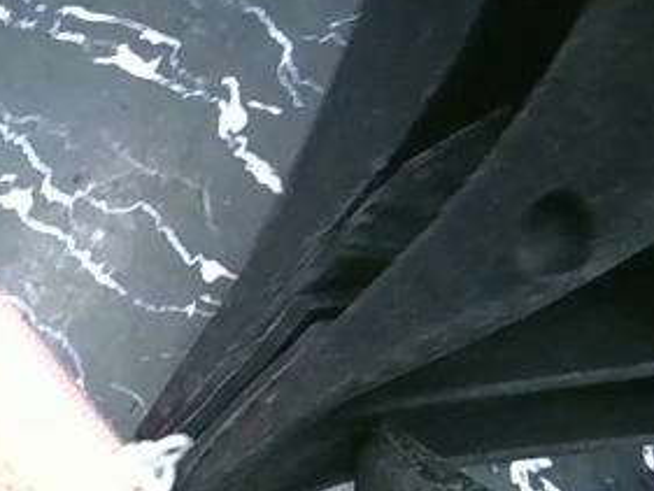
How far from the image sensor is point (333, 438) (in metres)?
0.14

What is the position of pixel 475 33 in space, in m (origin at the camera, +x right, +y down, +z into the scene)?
(0.014, -0.021, 0.106)

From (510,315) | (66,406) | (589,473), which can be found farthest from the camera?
(589,473)

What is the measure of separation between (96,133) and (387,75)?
0.791ft

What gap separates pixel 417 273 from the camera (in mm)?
116

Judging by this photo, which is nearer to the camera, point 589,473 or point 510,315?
point 510,315

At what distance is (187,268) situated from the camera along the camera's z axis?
0.34m

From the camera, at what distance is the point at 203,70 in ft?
1.18

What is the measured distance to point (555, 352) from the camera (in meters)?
0.14

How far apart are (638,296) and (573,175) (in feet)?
0.14

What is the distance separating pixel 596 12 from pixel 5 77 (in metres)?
0.28

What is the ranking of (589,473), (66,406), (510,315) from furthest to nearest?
(589,473)
(66,406)
(510,315)

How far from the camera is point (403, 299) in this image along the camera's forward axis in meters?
0.12

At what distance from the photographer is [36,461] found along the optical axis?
137 millimetres

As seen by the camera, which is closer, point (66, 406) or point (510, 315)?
point (510, 315)

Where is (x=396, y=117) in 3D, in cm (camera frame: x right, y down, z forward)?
(0.7, -1.4, 11.6)

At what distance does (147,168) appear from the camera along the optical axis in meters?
0.34

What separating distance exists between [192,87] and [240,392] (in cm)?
23.4

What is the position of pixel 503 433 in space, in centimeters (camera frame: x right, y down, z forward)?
(2.5, 2.8, 15.4)

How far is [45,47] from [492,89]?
26.7cm

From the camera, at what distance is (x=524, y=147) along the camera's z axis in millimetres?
104

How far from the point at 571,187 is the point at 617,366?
4.3 cm
